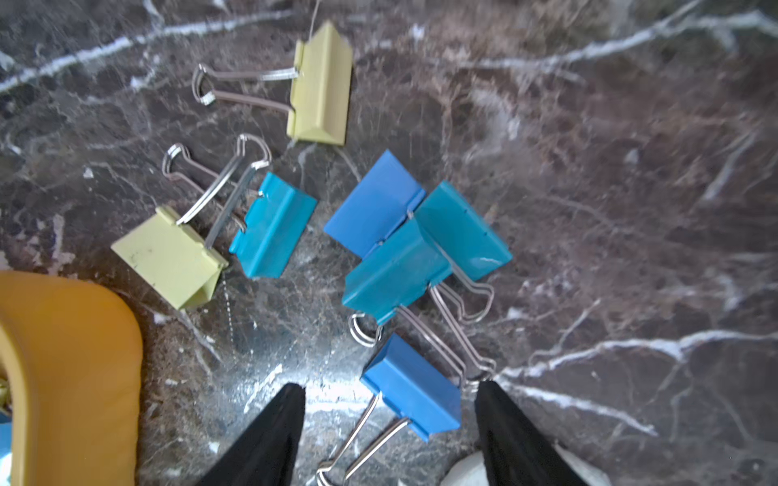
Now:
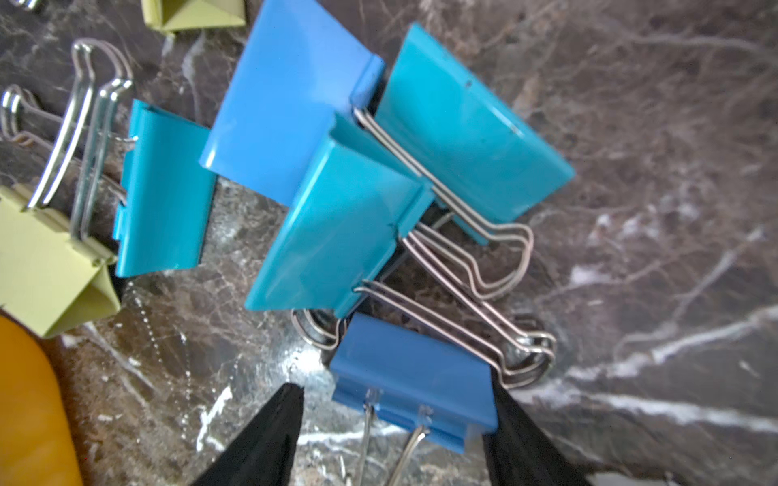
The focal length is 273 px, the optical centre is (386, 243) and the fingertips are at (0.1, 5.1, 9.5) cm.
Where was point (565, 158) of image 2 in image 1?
[508, 248]
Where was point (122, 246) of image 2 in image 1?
[237, 258]
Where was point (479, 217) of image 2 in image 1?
[464, 275]
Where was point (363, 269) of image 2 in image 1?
[401, 298]
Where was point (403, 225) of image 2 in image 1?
[433, 281]
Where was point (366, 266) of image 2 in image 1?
[403, 297]
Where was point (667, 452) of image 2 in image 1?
[555, 425]
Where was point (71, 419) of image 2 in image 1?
[142, 381]
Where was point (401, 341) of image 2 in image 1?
[413, 358]
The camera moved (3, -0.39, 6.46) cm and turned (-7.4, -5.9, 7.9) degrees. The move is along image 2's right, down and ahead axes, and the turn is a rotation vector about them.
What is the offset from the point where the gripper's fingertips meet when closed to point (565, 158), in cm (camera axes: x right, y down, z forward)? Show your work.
Match in image 1: (508, 248)
Lens distortion: small, but non-square pixels can throw off triangulation
Estimated depth ≈ 8.4 cm
Right of the camera = (x − centre x) × depth ÷ focal length = (565 − 386) × 8.4 ÷ 273 = 5.5 cm
Down from the camera = (y − centre y) × depth ÷ focal length = (158 − 243) × 8.4 ÷ 273 = -2.6 cm
From the fingertips = (right, down, depth) − fingertips = (5.5, -2.6, 8.4) − (0.1, 5.1, 9.5) = (5.4, -7.7, -1.1) cm
Would closing now pinch that exact spot? no
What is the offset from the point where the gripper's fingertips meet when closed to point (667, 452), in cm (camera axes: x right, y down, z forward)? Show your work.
Match in image 1: (555, 425)
Lens distortion: small
With the camera's turn undone = (555, 425) rotated by (7.4, 5.9, -7.9) degrees = (604, 363)
Shift in y = 363 − 452 = -89 px
Pixels from centre = 363 − 243 = 120 px
Depth = (focal length × move down − pixels from centre × move ahead) ÷ shift = (273 × (-0.39) − 120 × 6.46) ÷ (-89) = (-106.47 − 775.2) ÷ (-89) = -881.67 ÷ (-89) = 9.9 cm
Right of the camera ≈ 10.3 cm
Down from the camera ≈ 7.1 cm
From the fingertips = (right, down, depth) − fingertips = (10.3, 7.1, 9.9) − (0.1, 5.1, 9.5) = (10.2, 2.0, 0.4) cm
Would closing now pinch that exact spot? no
